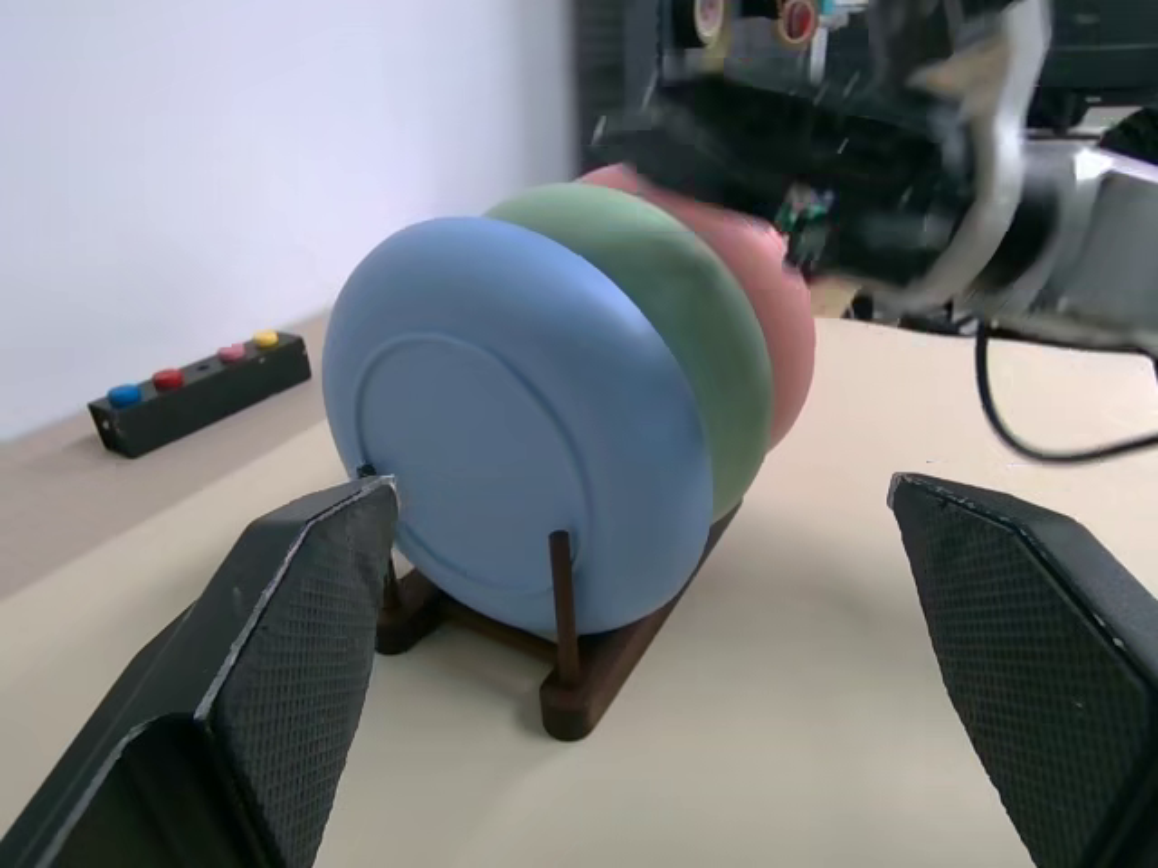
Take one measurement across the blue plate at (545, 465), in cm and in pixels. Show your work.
Actual size ≈ 17.6 cm
Opposite edges: (393, 235), (643, 614)
Size in the image = √((643 - 393)² + (614 - 235)²) = 454 px
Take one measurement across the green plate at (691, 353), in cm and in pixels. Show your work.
Actual size ≈ 14.3 cm
Opposite edges: (566, 185), (765, 452)
Size in the image = √((765 - 566)² + (452 - 185)²) = 333 px
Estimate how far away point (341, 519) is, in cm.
8.2
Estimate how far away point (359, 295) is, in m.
0.271
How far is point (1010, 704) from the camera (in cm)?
7.4
